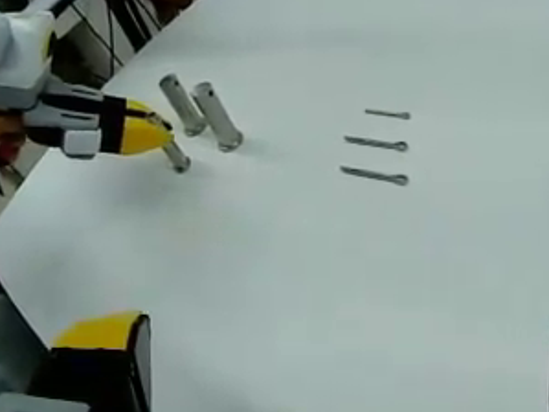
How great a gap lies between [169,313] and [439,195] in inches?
8.12

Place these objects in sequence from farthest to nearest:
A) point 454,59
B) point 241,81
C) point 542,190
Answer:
point 241,81
point 454,59
point 542,190

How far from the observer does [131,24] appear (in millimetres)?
796

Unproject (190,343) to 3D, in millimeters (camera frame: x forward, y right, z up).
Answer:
(249, -59, -93)

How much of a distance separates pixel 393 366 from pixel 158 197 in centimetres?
25.0

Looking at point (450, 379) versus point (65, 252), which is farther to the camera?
point (65, 252)

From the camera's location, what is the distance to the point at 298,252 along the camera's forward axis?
261 mm

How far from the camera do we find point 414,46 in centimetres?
35.3

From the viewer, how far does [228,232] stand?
0.294m

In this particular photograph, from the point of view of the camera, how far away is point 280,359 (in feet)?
0.723

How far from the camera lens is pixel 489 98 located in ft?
0.901

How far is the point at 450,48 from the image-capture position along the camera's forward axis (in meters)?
0.330

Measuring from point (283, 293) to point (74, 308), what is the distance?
198 mm

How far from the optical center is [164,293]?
0.282 meters

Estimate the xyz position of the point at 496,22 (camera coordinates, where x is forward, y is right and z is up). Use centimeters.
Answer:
(33.0, 23.3, 19.0)

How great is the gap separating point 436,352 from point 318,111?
0.232 m

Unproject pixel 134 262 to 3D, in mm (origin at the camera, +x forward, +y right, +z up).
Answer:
(313, -118, -49)

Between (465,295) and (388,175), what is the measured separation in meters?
0.107

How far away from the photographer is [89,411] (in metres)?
0.049

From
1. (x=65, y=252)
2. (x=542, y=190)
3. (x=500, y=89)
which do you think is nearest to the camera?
(x=542, y=190)

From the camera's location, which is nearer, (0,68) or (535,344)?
(535,344)

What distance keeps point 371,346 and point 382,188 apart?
113mm

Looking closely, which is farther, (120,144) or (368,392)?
(120,144)
